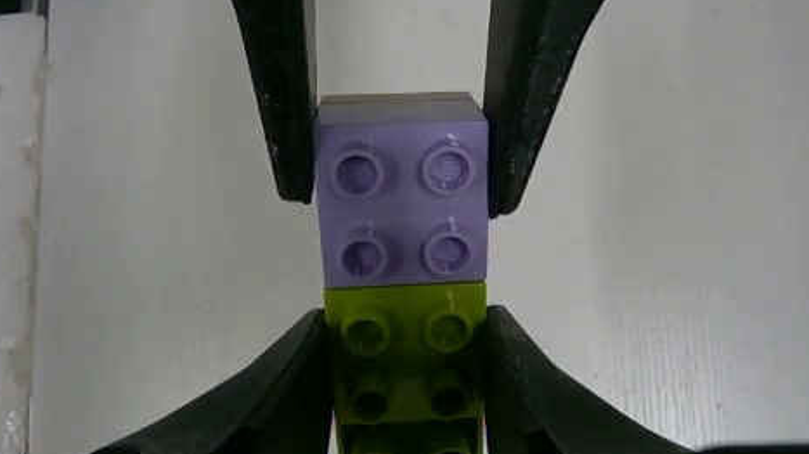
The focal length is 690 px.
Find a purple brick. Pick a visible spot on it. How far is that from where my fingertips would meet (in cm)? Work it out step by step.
Where the fingertips would meet: at (410, 324), depth ≈ 14.9 cm
Purple brick: at (402, 160), depth ≈ 12.5 cm
Ahead = object depth - fingertip depth = 12.5 - 14.9 = -2.4 cm
Right of the fingertips ≈ -0.1 cm
Down from the fingertips ≈ -3.3 cm
Distance = √(ahead² + right² + down²) = √((-2.4)² + (-0.1)² + (-3.3)²) = 4.1 cm
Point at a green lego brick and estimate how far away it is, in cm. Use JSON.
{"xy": [406, 356], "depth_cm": 13.8}
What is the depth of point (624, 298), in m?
0.364
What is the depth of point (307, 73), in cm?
11.2
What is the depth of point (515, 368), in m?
0.107
